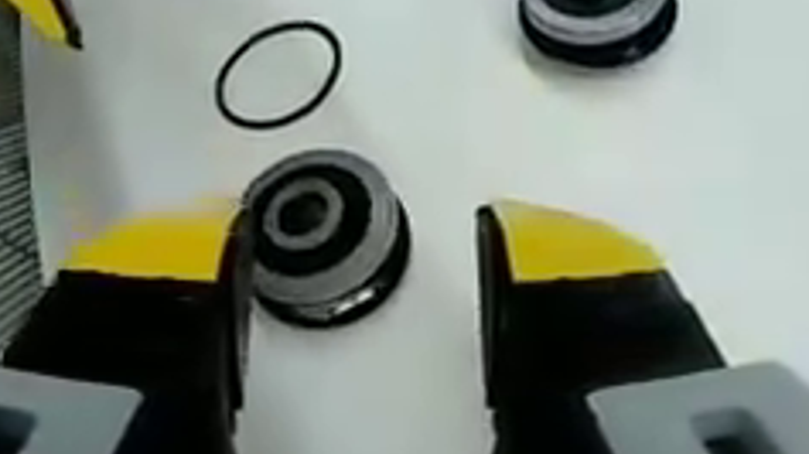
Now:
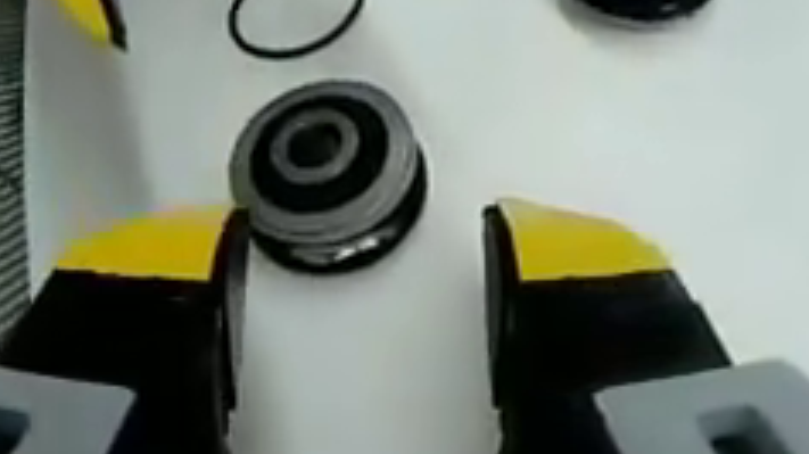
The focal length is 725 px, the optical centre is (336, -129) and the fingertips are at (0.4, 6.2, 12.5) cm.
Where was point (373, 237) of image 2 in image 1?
[364, 291]
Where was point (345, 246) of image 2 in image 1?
[338, 302]
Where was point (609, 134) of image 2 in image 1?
[576, 175]
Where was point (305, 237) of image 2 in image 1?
[300, 297]
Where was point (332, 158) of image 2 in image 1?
[320, 224]
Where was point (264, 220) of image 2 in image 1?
[263, 280]
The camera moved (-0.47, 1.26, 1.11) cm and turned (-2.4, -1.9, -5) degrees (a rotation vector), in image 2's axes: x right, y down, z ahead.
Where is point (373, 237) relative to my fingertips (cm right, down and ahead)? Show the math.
Same point in image 1: (364, 291)
Lens distortion: too large to triangulate
Estimated depth ~ 13.4 cm
Right of the camera ~ 0.8 cm
Down from the camera ~ 7.5 cm
From the fingertips = (right, down, depth) - fingertips = (0.8, 7.5, 13.4) - (0.4, 6.2, 12.5) = (0.4, 1.3, 0.9) cm
Is that point where the fingertips would close? maybe
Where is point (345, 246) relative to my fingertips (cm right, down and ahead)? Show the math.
Same point in image 1: (338, 302)
Lens distortion: too large to triangulate
Estimated depth ~ 13.3 cm
Right of the camera ~ 0.2 cm
Down from the camera ~ 7.6 cm
From the fingertips = (right, down, depth) - fingertips = (0.2, 7.6, 13.3) - (0.4, 6.2, 12.5) = (-0.2, 1.4, 0.8) cm
Is that point where the fingertips would close? maybe
